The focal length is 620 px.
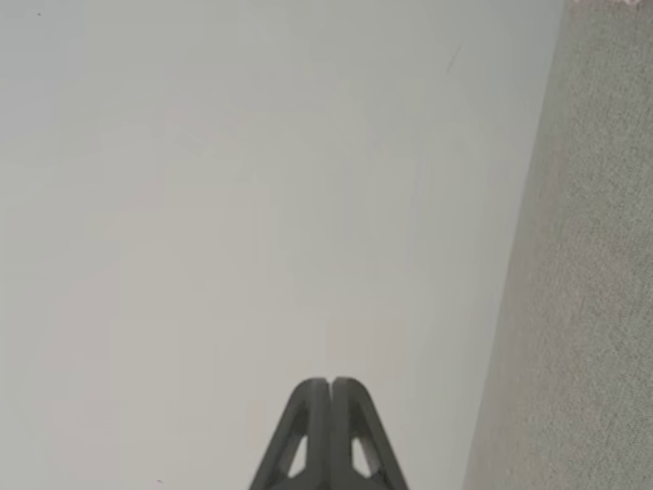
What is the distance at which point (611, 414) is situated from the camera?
0.243 m

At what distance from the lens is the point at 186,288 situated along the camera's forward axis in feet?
2.005

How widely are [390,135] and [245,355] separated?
0.267 meters

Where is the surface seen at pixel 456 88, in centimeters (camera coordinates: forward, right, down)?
(55.4, 11.4, -13.6)

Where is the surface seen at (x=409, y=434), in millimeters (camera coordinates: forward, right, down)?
(690, 94, 215)

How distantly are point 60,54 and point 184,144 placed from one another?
4.88 inches

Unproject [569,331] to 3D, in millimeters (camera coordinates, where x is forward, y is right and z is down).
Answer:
(287, 113, 41)

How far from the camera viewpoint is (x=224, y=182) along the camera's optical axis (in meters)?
0.578

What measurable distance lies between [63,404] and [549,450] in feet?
1.706

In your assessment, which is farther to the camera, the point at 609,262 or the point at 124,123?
the point at 124,123

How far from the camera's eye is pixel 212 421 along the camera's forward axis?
0.664 m

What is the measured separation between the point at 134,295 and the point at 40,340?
0.109 m

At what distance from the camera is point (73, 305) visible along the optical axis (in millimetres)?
606

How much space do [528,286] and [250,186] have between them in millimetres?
306

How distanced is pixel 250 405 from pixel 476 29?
0.432 metres

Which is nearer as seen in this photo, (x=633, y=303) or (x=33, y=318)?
(x=633, y=303)

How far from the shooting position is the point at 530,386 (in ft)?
1.093

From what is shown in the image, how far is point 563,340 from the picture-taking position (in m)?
0.295

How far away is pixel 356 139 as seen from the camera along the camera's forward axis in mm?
570

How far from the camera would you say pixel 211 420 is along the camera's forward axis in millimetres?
665
